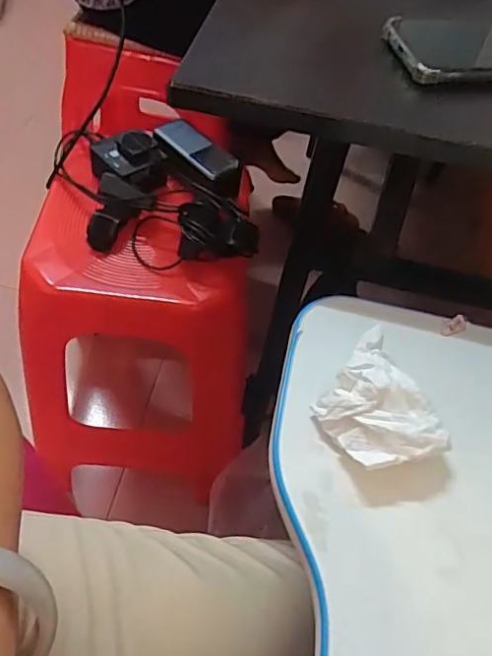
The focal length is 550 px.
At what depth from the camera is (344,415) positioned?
322mm

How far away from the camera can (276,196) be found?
1414 millimetres

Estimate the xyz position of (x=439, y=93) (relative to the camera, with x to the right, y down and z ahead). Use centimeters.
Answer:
(13.8, -16.8, 40.8)

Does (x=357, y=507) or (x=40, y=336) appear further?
(x=40, y=336)

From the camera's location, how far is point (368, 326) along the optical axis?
380 millimetres

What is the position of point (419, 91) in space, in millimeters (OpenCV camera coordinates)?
(123, -168, 406)

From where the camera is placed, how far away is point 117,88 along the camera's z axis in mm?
1021

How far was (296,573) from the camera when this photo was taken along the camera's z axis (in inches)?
16.54

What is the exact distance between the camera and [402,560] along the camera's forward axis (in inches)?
11.55

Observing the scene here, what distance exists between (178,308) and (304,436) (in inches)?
12.82

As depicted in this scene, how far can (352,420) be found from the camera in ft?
1.049

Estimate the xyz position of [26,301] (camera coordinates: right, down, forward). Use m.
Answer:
(-0.262, -0.031, 0.642)

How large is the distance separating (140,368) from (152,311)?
50.1cm

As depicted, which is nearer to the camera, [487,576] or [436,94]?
[487,576]

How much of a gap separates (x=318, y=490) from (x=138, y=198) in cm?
46.1

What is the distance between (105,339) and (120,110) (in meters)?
0.449

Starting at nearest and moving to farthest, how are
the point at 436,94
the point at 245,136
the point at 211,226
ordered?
the point at 436,94 → the point at 211,226 → the point at 245,136

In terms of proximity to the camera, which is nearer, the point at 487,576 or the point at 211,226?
the point at 487,576

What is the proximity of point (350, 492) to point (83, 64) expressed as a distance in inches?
38.41

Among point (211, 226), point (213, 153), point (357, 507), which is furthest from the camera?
point (213, 153)

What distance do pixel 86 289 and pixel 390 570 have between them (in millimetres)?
458

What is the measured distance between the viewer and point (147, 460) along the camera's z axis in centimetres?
83.3

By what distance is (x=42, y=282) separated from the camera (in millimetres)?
626
